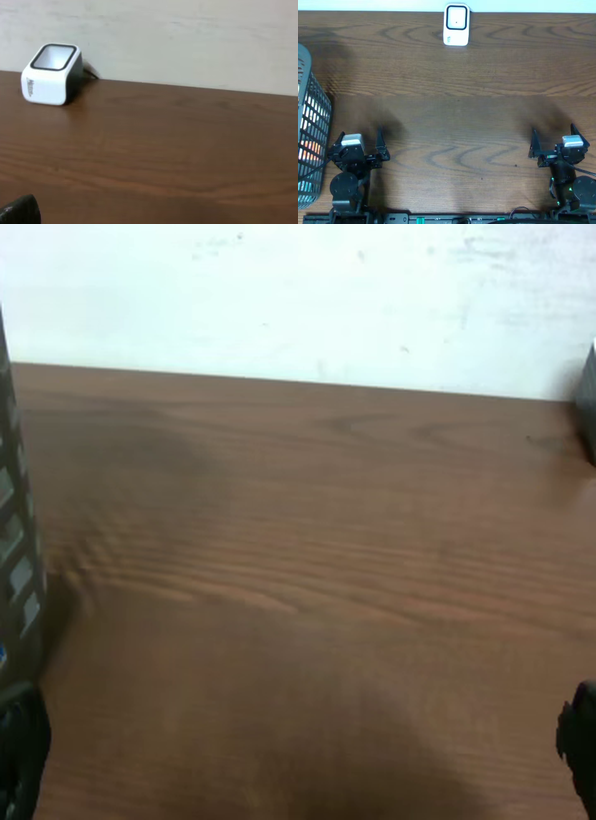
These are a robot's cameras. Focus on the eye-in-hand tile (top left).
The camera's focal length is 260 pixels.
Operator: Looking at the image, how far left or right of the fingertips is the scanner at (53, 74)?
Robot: 0.206 metres to the left
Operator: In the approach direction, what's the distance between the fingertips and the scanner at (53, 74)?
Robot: Around 0.390 metres
